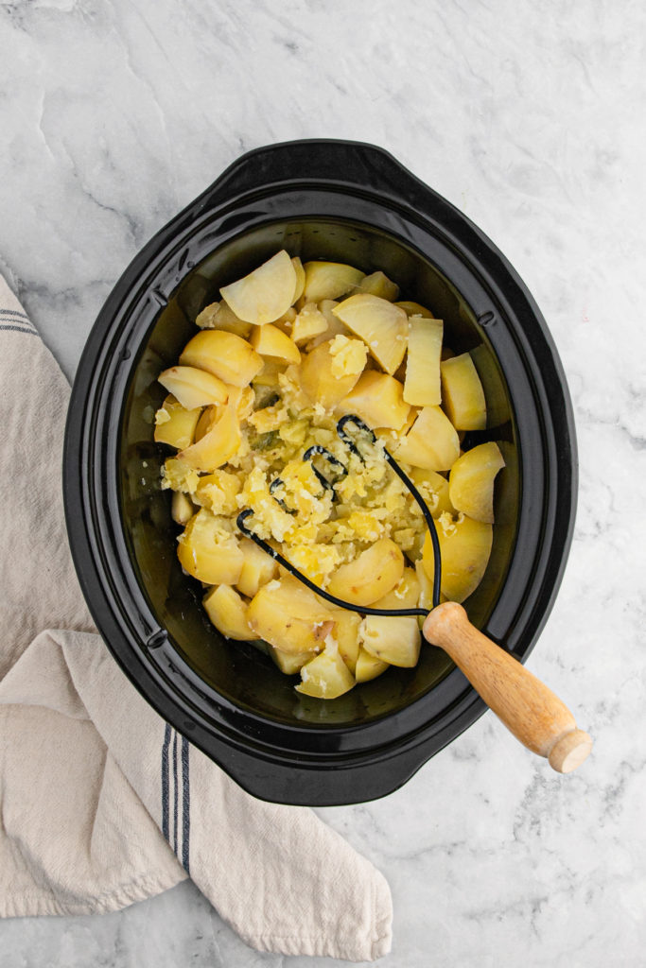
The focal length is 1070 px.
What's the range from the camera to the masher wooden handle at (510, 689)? 57.2 centimeters
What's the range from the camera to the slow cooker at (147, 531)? 69.1 centimeters
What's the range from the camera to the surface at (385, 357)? 69.6 centimeters
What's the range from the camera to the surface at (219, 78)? 77.1 centimeters
